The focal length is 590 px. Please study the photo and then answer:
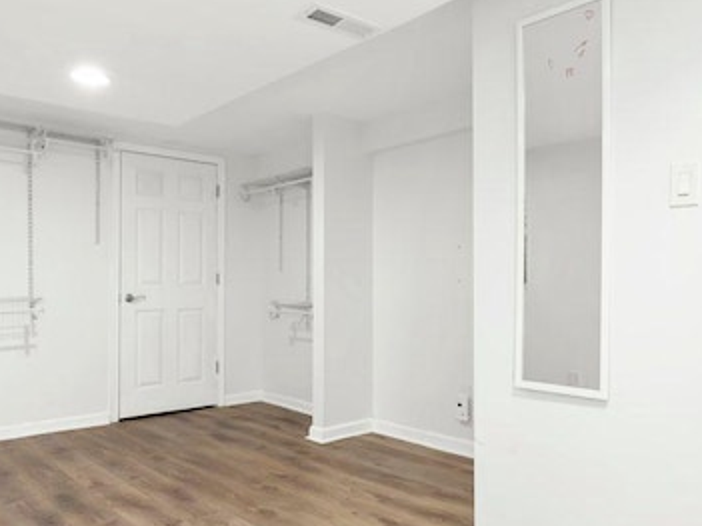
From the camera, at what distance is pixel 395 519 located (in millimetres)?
2785

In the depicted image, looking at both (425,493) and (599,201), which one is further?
(425,493)

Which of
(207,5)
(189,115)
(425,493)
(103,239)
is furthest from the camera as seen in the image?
(103,239)

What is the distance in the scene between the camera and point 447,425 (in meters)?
3.93

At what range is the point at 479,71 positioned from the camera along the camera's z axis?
2373 mm

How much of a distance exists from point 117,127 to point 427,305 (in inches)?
108

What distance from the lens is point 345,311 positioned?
4.45m

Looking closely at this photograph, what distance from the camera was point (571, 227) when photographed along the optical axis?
2.02 metres

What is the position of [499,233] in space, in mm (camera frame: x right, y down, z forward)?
(580, -114, 2249)

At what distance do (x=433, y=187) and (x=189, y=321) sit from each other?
8.55 feet

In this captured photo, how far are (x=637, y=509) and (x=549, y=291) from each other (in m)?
0.78

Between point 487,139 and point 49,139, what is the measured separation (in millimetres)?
3760

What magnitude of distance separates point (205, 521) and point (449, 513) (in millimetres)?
1159

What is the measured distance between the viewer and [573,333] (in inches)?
78.4

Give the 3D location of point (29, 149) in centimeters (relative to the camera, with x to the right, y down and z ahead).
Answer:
(-233, -83, 475)

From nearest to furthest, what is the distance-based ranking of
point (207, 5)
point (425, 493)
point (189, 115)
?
1. point (207, 5)
2. point (425, 493)
3. point (189, 115)

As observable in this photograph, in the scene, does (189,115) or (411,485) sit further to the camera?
(189,115)

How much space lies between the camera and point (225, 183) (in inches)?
224

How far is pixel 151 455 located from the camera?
4045mm

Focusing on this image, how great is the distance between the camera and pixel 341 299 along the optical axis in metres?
4.43

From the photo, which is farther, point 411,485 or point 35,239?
point 35,239

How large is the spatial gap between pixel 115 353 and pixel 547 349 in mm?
3983

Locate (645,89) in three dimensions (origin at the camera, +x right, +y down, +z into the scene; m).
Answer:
(0.94, -0.56, 1.81)
